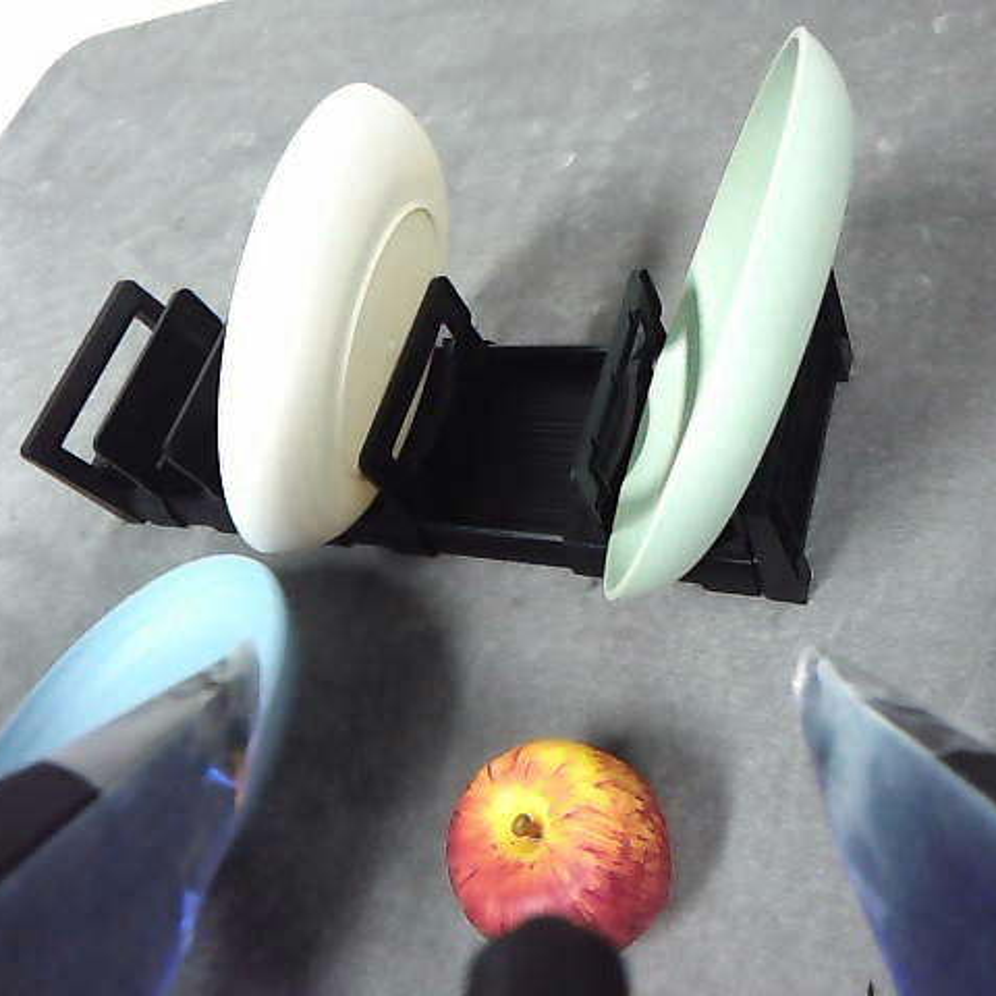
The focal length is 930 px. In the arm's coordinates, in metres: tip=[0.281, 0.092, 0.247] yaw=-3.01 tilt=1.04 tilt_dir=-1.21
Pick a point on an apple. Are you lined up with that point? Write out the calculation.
Apple: at (559, 841)
Going straight down, the gripper lands at: (779, 959)
Gap right in the image ≈ -0.056 m
Gap up in the image ≈ 0.027 m
Image right, in the arm's axes = (cos(yaw), sin(yaw)) = (cos(-3.01), sin(-3.01)) = (-0.991, -0.131)
Image up, in the arm's axes = (-sin(yaw), cos(yaw)) = (0.131, -0.991)
Move = gap right × image right + gap up × image up = -0.056 × (-0.991, -0.131) + 0.027 × (0.131, -0.991) = (0.059, -0.019) m
Target = tip + move = (0.281, 0.092) + (0.059, -0.019) = (0.340, 0.073) m
Length of the move = √(0.059² + (-0.019)²) = 0.062 m
Lined up (within 0.02 m)? 0.062 ≥ 0.02, so no
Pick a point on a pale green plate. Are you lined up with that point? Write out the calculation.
Pale green plate: at (735, 312)
Going straight down, the gripper lands at: (779, 959)
Gap right in the image ≈ 0.033 m (measured in the arm's xy plane; from this camera angle, the point appears left of the landing spot)
Gap up in the image ≈ 0.120 m
Image right, in the arm's axes = (cos(yaw), sin(yaw)) = (cos(-3.01), sin(-3.01)) = (-0.991, -0.131)
Image up, in the arm's axes = (-sin(yaw), cos(yaw)) = (0.131, -0.991)
Move = gap right × image right + gap up × image up = 0.033 × (-0.991, -0.131) + 0.120 × (0.131, -0.991) = (-0.017, -0.123) m
Target = tip + move = (0.281, 0.092) + (-0.017, -0.123) = (0.264, -0.031) m
Length of the move = √((-0.017)² + (-0.123)²) = 0.124 m
Lined up (within 0.02 m)? 0.124 ≥ 0.02, so no
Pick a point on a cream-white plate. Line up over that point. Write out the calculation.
Cream-white plate: at (333, 312)
Going straight down, the gripper lands at: (779, 959)
Gap right in the image ≈ -0.103 m
Gap up in the image ≈ 0.185 m
Image right, in the arm's axes = (cos(yaw), sin(yaw)) = (cos(-3.01), sin(-3.01)) = (-0.991, -0.131)
Image up, in the arm's axes = (-sin(yaw), cos(yaw)) = (0.131, -0.991)
Move = gap right × image right + gap up × image up = -0.103 × (-0.991, -0.131) + 0.185 × (0.131, -0.991) = (0.126, -0.170) m
Target = tip + move = (0.281, 0.092) + (0.126, -0.170) = (0.407, -0.078) m
Length of the move = √(0.126² + (-0.170)²) = 0.212 m
Already lined up (within 0.02 m)? 0.212 ≥ 0.02, so no
